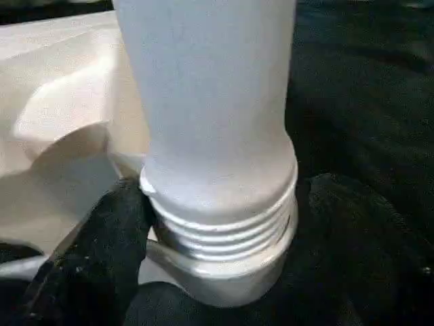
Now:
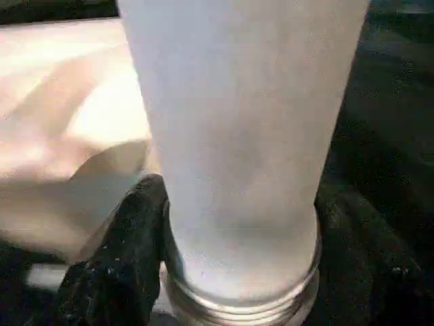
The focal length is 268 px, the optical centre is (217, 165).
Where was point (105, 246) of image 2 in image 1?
on the gripper
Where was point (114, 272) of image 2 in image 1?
on the gripper
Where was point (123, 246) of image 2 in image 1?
on the gripper
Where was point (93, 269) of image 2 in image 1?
on the gripper
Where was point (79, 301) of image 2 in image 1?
on the gripper
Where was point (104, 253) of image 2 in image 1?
on the gripper
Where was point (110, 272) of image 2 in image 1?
on the gripper
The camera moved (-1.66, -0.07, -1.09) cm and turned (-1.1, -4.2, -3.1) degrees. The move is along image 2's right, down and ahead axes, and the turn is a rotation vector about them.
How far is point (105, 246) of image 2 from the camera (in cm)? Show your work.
Same point in image 1: it moves with the camera, so can't triangulate
Depth by eye ~ 6.2 cm
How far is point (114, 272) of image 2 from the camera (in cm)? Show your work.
Same point in image 1: it moves with the camera, so can't triangulate
Depth by eye ~ 5.7 cm
